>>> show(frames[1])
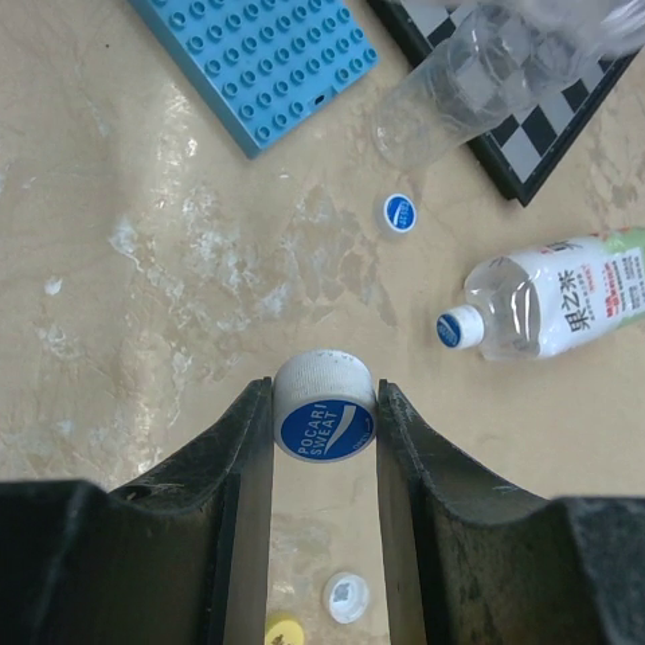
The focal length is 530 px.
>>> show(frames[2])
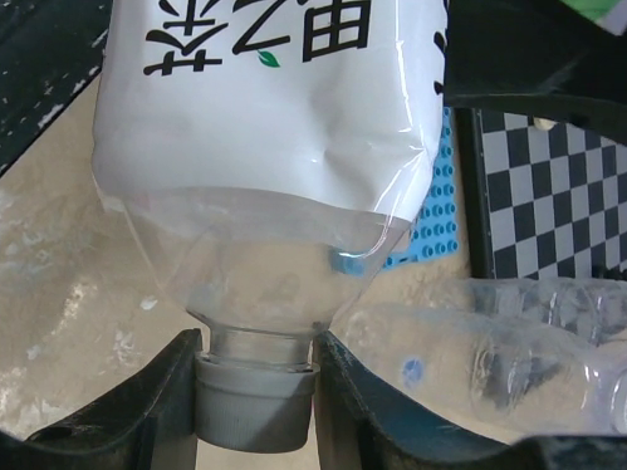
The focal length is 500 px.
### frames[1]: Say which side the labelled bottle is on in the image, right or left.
right

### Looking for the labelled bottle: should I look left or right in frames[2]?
right

